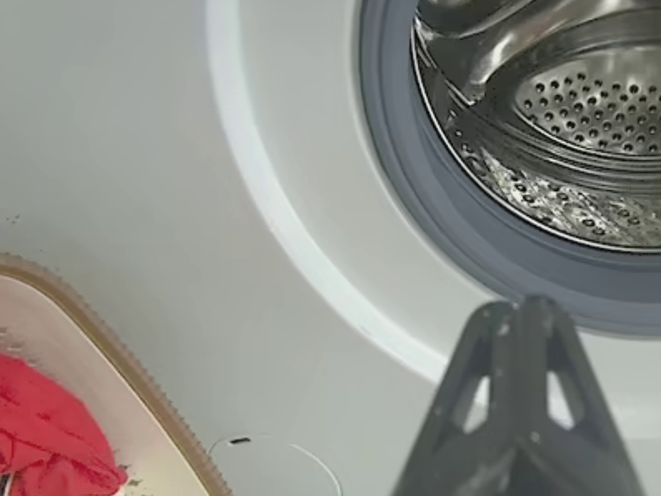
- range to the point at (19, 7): 0.51 meters
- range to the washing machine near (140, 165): 0.55 meters
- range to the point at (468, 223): 0.52 meters
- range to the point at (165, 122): 0.52 meters
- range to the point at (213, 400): 0.65 meters
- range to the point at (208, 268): 0.58 meters
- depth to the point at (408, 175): 0.51 meters
